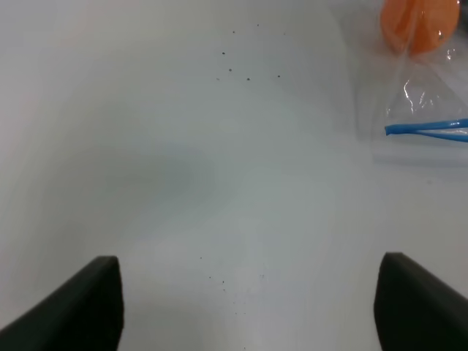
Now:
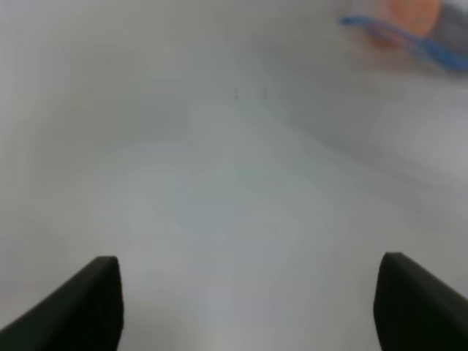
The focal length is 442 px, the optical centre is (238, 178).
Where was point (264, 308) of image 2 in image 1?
[298, 285]
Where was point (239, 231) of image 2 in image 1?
[264, 208]
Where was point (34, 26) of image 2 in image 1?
[43, 28]
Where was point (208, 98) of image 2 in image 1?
[220, 80]
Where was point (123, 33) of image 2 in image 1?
[131, 27]
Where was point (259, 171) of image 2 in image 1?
[279, 147]
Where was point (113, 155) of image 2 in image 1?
[128, 142]
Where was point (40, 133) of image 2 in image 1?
[53, 126]
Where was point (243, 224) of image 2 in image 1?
[267, 201]
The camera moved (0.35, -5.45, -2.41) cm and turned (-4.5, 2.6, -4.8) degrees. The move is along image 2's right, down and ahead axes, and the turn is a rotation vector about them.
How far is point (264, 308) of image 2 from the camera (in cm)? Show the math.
In image 1: (298, 285)
Lens distortion: small
Corrected for the turn = (298, 285) rotated by (4.5, -2.6, 4.8) degrees = (269, 252)
Disparity in y = 252 − 308 = -56 px
Pixels from centre = 252 − 178 = 74 px
Depth = (focal length × move down − pixels from centre × move ahead) / disparity = (442 × (-5.45) − 74 × (-2.41)) / (-56) = (-2408.9 − (-178.34)) / (-56) = -2230.56 / (-56) = 39.8 cm
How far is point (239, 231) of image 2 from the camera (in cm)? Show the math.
In image 1: (264, 208)
Lens distortion: small
Corrected for the turn = (264, 208) rotated by (4.5, -2.6, 4.8) degrees = (243, 174)
Disparity in y = 174 − 231 = -57 px
Pixels from centre = 174 − 178 = -4 px
Depth = (focal length × move down − pixels from centre × move ahead) / disparity = (442 × (-5.45) − (-4) × (-2.41)) / (-57) = (-2408.9 − 9.64) / (-57) = -2418.54 / (-57) = 42.4 cm
